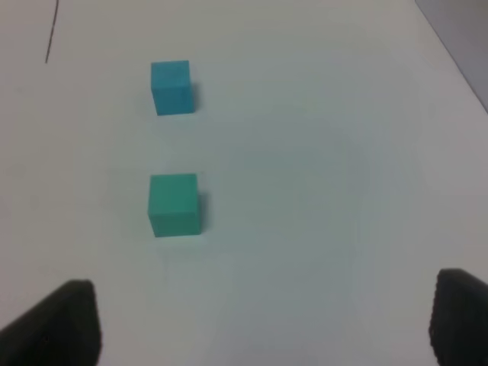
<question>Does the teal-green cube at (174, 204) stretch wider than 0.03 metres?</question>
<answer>Yes</answer>
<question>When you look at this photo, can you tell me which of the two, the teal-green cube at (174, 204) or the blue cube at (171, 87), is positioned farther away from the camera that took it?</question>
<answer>The blue cube is further away.</answer>
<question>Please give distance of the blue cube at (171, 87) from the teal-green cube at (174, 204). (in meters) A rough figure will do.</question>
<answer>Roughly 0.15 metres.</answer>
